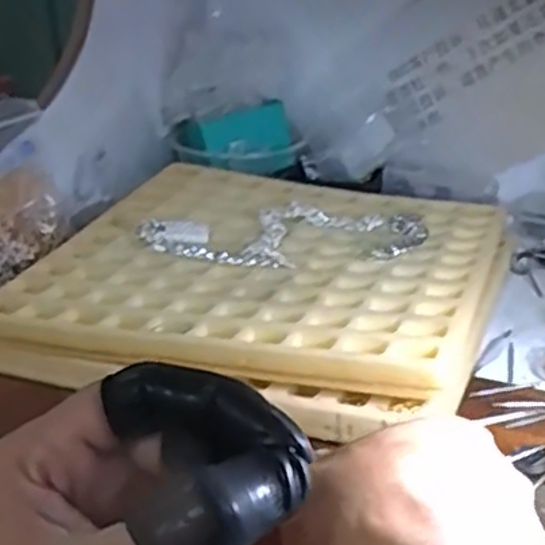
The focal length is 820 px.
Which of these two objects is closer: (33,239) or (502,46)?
(33,239)

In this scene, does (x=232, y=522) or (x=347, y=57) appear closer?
(x=232, y=522)

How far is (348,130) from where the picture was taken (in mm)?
708

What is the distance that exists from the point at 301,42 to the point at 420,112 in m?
0.12

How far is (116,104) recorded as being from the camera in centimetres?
64.3

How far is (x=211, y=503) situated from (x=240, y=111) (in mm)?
514

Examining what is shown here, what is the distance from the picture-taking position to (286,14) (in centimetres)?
71.2

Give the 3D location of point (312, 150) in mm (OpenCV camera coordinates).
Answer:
(34, -102, 695)

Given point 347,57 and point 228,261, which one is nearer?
point 228,261

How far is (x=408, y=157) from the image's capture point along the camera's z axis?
2.171ft

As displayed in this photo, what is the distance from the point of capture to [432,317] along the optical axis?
0.42 meters

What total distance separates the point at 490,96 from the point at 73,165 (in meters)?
0.33

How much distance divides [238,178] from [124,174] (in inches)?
3.50

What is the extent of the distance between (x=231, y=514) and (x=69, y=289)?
12.39 inches

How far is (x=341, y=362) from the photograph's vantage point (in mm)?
383

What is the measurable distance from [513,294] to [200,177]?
0.26 meters

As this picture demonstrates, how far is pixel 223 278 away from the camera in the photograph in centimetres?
48.4

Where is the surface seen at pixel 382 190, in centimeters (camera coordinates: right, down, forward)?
(8.4, -6.2, 62.8)

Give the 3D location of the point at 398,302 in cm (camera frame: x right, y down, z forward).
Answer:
(6.8, 1.6, 43.8)

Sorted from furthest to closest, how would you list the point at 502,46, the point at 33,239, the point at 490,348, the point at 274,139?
the point at 274,139
the point at 502,46
the point at 33,239
the point at 490,348

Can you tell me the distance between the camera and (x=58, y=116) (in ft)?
1.91

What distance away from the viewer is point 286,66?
2.351ft

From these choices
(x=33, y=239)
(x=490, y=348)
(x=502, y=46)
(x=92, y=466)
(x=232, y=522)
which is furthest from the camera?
(x=502, y=46)
